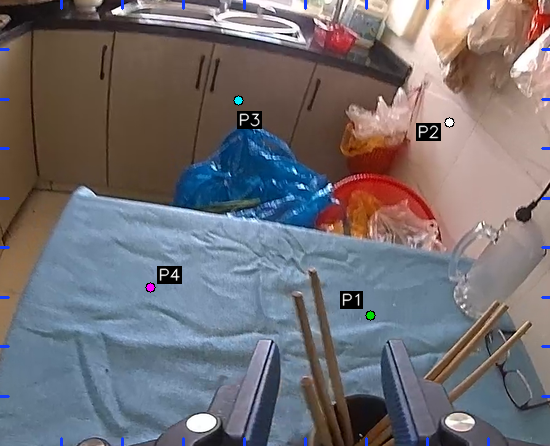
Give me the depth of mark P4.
About 41.8 cm
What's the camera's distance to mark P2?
About 98.5 cm
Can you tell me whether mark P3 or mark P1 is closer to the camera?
Mark P1
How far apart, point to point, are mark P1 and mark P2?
About 76.5 cm
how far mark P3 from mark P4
About 104.2 cm
